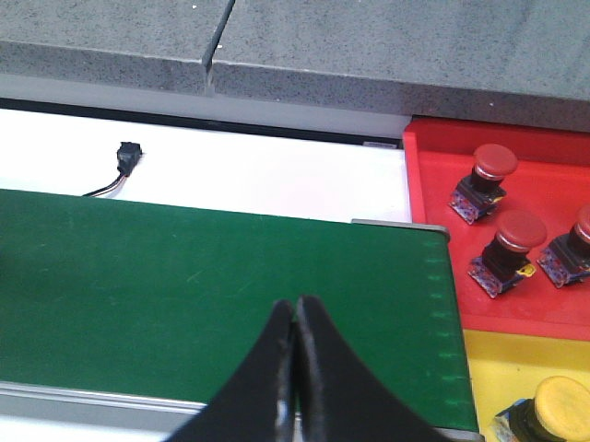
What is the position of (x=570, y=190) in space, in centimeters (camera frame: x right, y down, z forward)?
(29.8, -2.2, 49.1)

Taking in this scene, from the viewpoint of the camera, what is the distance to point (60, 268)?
0.32 metres

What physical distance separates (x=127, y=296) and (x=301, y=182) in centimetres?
23.0

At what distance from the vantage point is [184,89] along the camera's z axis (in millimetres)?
483

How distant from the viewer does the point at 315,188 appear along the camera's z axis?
0.48 metres

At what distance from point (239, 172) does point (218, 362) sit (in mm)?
246

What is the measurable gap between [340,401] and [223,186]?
41.7 centimetres

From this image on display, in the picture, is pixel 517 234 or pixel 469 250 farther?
pixel 469 250

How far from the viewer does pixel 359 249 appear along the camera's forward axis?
0.35 m

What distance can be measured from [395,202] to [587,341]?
20.2 cm

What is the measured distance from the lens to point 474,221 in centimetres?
45.3

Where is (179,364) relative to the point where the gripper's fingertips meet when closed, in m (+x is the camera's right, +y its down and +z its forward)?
(-0.073, 0.064, 0.168)

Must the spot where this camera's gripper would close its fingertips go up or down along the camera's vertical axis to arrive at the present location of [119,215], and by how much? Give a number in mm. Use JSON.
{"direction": "up", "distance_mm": 28}

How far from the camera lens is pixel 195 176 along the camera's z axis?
48.4 cm

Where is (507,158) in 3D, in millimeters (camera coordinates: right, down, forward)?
(191, -46, 405)

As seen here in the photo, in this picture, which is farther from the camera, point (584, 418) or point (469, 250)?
point (469, 250)

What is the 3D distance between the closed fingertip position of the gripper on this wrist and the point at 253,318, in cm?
19.6

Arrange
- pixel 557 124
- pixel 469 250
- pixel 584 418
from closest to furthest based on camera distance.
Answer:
1. pixel 584 418
2. pixel 469 250
3. pixel 557 124

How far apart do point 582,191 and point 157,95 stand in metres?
0.47

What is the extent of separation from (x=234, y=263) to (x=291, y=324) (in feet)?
0.78

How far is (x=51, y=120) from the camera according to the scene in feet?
1.74

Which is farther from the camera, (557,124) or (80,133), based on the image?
(80,133)

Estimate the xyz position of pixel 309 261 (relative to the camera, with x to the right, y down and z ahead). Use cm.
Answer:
(1.3, 3.8, 33.6)

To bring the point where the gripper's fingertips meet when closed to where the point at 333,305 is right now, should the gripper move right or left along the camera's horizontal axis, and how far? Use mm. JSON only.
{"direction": "right", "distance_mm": 26}

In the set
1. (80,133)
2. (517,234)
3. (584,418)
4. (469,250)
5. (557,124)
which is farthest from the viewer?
(80,133)

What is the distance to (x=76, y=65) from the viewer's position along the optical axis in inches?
18.65

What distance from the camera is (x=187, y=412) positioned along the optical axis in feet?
0.91
